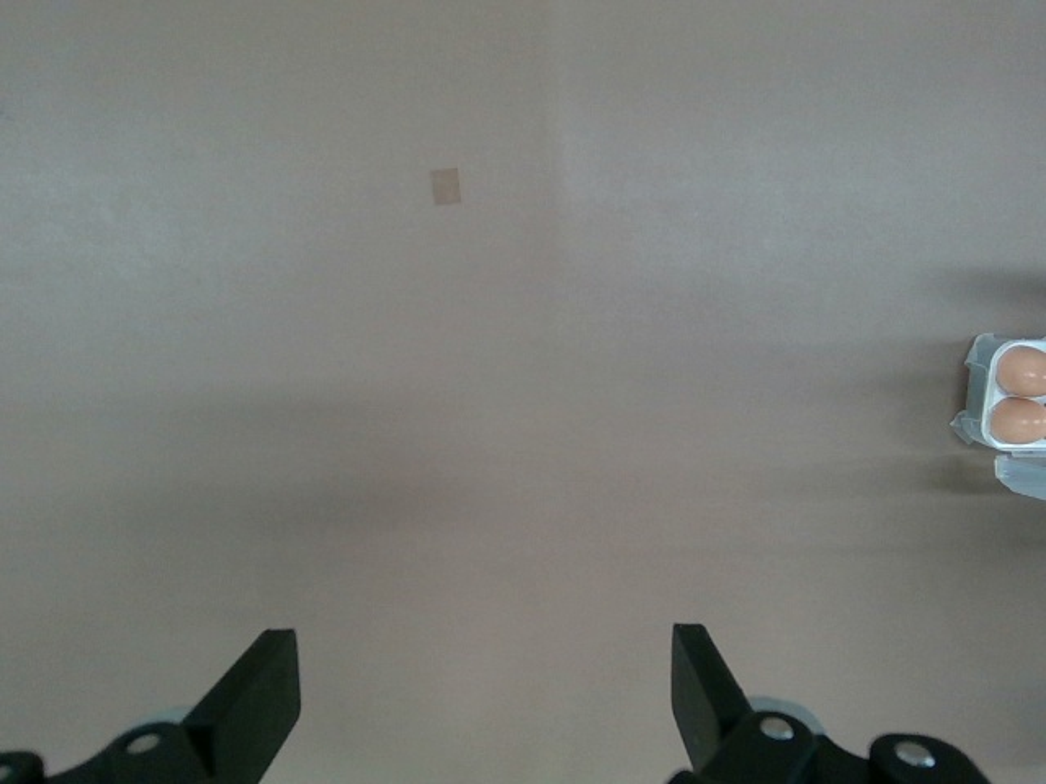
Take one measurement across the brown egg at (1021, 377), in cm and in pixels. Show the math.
Real size ≈ 4.1 cm
Edge pixels: (1021, 347), (1021, 394)
Size in the image = 394 − 347 = 47 px
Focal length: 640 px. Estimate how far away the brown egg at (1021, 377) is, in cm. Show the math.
Distance from the camera = focal length × real size ÷ size in the image = 640 × 4.1 ÷ 47 = 55.8 cm
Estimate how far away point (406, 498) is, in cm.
59.1
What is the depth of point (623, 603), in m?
0.613
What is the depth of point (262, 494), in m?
0.588
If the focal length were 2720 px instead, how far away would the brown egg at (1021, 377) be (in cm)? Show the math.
Distance from the camera = focal length × real size ÷ size in the image = 2720 × 4.1 ÷ 47 = 237.3 cm
